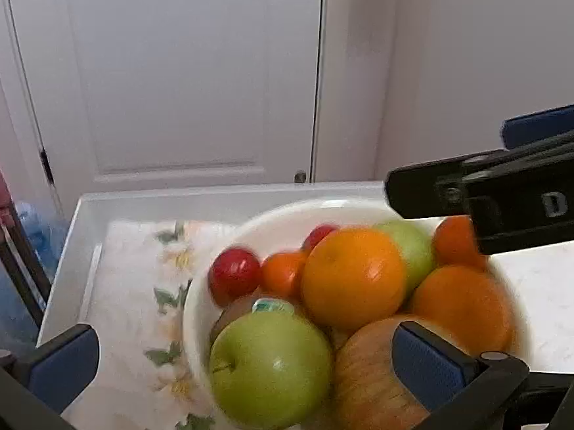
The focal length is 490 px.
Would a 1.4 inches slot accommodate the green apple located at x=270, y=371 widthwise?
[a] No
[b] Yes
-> a
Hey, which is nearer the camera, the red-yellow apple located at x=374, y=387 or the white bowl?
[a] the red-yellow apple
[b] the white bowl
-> a
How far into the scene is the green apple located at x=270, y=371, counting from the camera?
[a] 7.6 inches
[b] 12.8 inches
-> a
